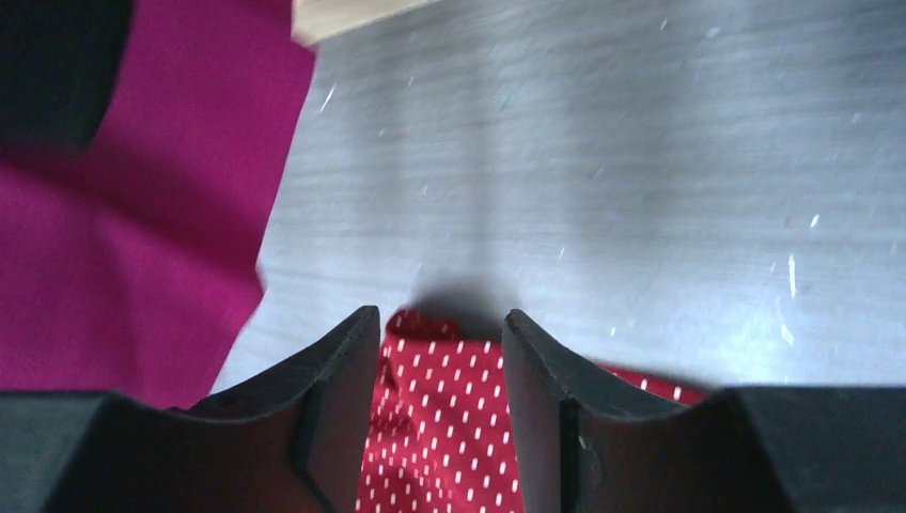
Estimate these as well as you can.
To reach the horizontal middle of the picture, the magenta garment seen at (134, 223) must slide right.
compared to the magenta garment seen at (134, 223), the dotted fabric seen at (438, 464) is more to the right in this shot.
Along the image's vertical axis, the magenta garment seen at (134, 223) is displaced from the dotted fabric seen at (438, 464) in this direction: up.
